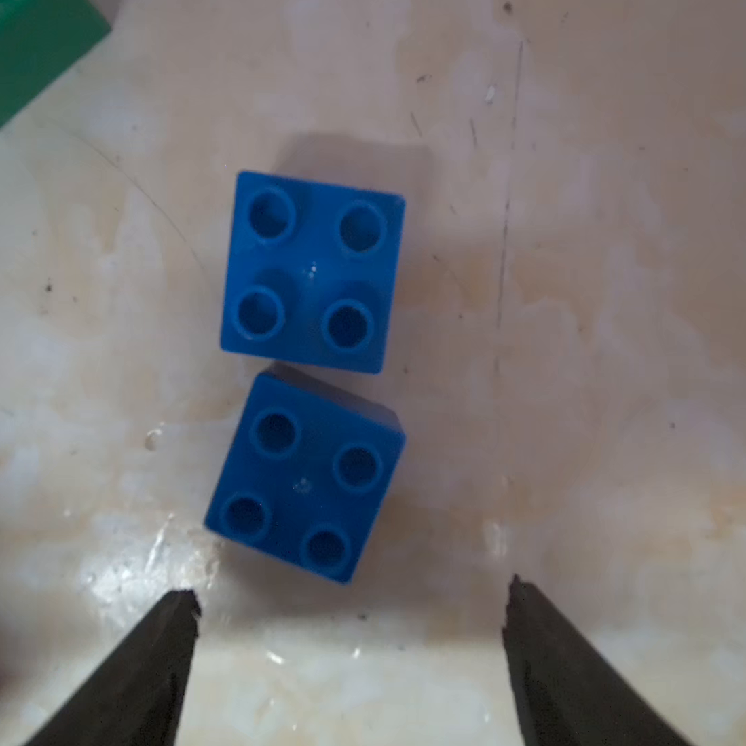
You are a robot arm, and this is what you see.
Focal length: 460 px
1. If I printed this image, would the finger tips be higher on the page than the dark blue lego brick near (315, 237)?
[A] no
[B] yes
[A] no
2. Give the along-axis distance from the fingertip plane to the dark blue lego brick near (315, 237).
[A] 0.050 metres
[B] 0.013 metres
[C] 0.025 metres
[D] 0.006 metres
[C] 0.025 metres
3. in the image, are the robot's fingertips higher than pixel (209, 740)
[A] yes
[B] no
[A] yes
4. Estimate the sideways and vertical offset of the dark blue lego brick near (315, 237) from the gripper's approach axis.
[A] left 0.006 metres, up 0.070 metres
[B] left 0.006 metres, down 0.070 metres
[A] left 0.006 metres, up 0.070 metres
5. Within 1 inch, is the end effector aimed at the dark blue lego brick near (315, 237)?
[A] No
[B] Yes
[A] No
